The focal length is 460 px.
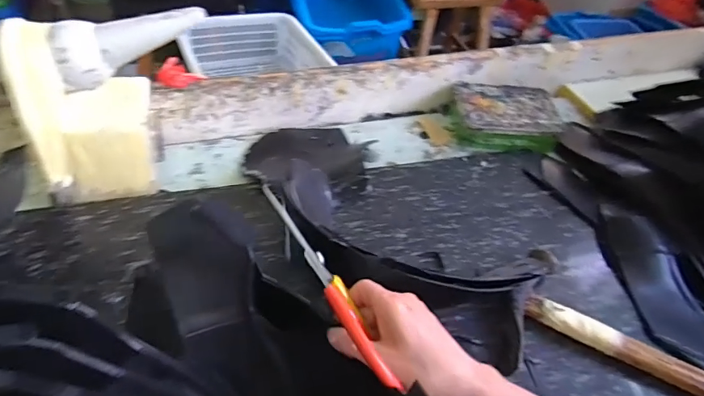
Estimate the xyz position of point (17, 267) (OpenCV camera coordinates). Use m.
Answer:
(-0.351, 0.072, 0.459)

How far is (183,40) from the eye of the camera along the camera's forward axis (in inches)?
44.06

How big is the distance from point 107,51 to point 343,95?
1.120ft

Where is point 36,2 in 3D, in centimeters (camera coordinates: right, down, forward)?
(-146.3, -90.9, 199.8)

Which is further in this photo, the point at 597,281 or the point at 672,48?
the point at 672,48

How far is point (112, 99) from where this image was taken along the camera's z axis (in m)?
0.501

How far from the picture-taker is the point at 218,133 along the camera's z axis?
0.662 meters

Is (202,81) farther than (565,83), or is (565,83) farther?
(565,83)

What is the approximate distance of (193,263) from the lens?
1.215 ft

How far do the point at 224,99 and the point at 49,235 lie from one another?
0.910 ft

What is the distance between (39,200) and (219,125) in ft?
0.815

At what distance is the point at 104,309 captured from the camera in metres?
0.443

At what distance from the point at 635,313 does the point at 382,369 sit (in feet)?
1.145

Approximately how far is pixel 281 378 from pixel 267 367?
16mm

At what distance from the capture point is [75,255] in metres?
0.474

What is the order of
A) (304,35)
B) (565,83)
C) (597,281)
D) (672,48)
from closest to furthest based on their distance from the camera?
1. (597,281)
2. (565,83)
3. (672,48)
4. (304,35)

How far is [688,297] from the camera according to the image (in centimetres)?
56.4

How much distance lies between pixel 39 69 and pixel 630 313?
26.58 inches

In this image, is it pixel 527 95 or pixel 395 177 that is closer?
pixel 395 177

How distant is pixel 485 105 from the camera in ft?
2.389

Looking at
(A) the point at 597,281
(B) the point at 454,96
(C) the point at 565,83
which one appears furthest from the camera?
(C) the point at 565,83

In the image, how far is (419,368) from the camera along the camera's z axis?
1.127 ft

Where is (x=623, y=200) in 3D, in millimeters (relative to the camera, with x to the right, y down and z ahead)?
(359, 2, 630)
